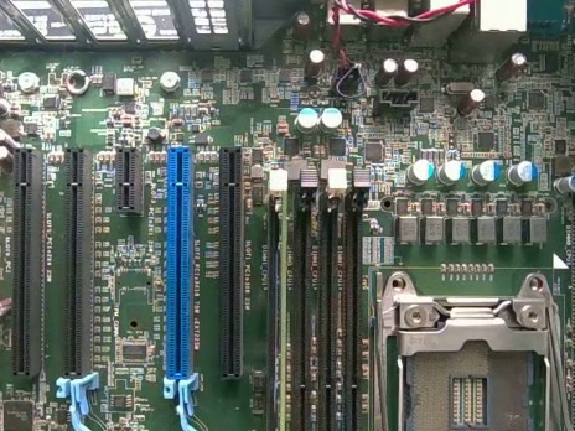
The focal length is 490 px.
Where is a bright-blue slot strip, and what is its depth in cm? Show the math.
Pixel: (179, 270)
Edges: (178, 379), (180, 148)
Size in the image = sqrt((180 - 178)^2 + (379 - 148)^2) = 231 px
True size: about 9.0 cm
Distance from the camera = focal length * true size / size in the image = 490 * 9.0 / 231 = 19.1 cm
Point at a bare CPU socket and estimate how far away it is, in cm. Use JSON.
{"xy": [470, 393], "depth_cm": 19.5}
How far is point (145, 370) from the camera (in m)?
0.198
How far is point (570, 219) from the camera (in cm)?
19.8
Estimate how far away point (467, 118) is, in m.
0.199
